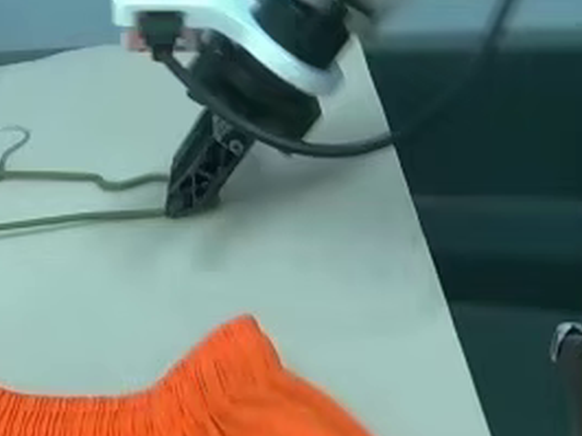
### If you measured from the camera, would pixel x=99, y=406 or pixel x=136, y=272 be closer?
Pixel x=99, y=406.

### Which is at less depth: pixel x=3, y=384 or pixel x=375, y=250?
Pixel x=3, y=384.

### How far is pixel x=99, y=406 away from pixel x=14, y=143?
31 cm.

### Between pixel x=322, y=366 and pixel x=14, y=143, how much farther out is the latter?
24 cm.

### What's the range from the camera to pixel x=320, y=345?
35 cm.

